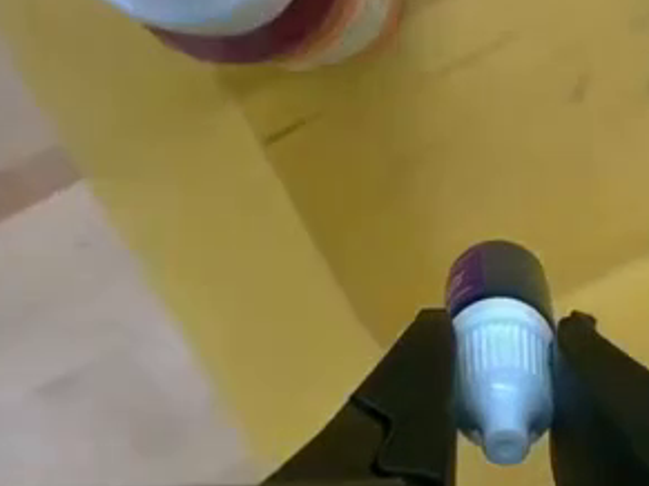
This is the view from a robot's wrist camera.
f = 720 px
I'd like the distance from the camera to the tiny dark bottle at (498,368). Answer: 9.6 cm.
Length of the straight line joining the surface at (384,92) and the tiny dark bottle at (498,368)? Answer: 9.8 cm.
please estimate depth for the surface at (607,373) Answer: 8.0 cm.
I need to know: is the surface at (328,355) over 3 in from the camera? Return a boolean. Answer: True
